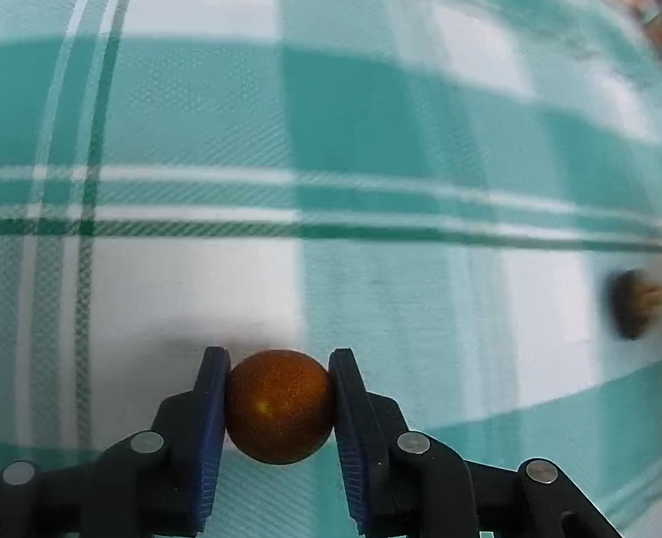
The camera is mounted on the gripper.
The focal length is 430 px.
checking depth order, the small round orange fruit near [279, 405] or the spot at pixel [500, 196] nearer the camera? Tell me briefly.
I'd say the small round orange fruit near [279, 405].

checking depth order, the spot at pixel [376, 258] or the spot at pixel [118, 324] nearer the camera? Tell me briefly.
I'd say the spot at pixel [118, 324].

checking depth order, the spot at pixel [244, 13] or the spot at pixel [196, 197] nearer the camera? Tell me briefly.
I'd say the spot at pixel [196, 197].

checking depth order, the spot at pixel [515, 281] or the teal-and-white checked tablecloth near [211, 124] nearer the camera? Tell me briefly.
I'd say the teal-and-white checked tablecloth near [211, 124].

